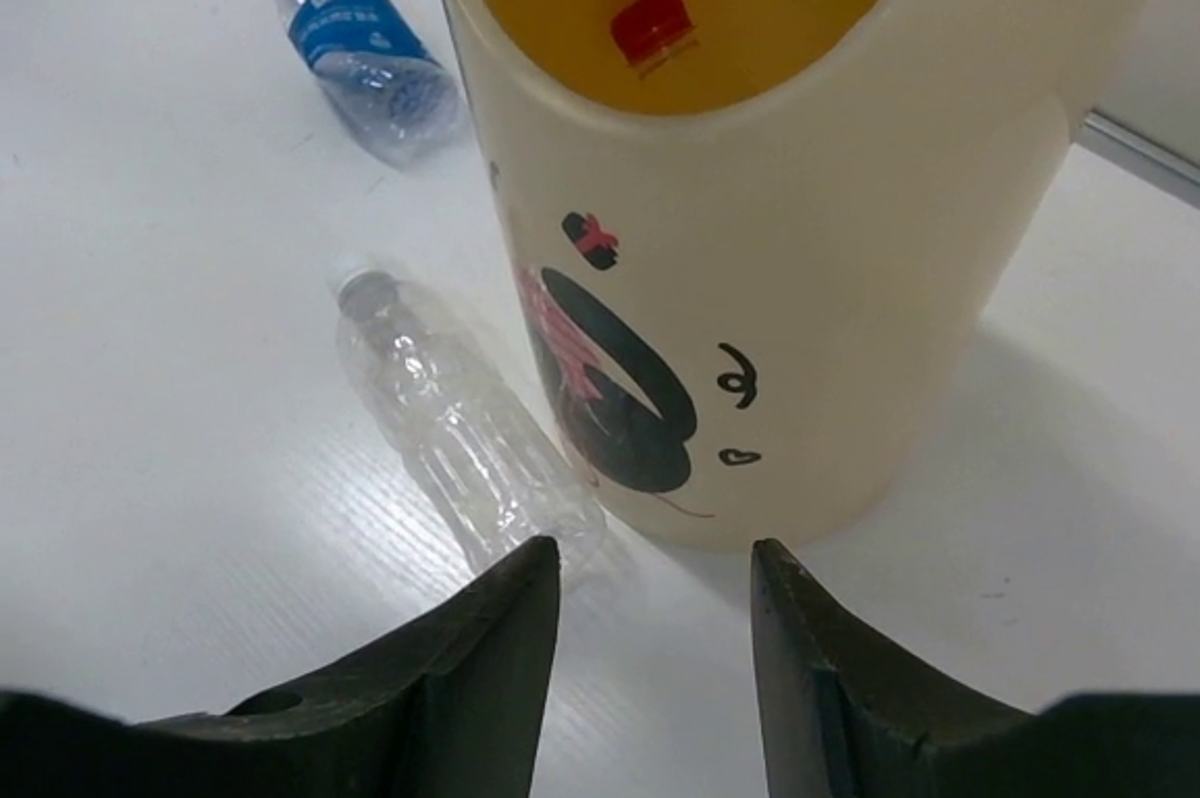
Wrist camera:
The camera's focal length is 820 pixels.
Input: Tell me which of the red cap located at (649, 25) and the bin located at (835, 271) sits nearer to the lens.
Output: The bin
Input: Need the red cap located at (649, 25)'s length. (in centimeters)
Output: 3.1 cm
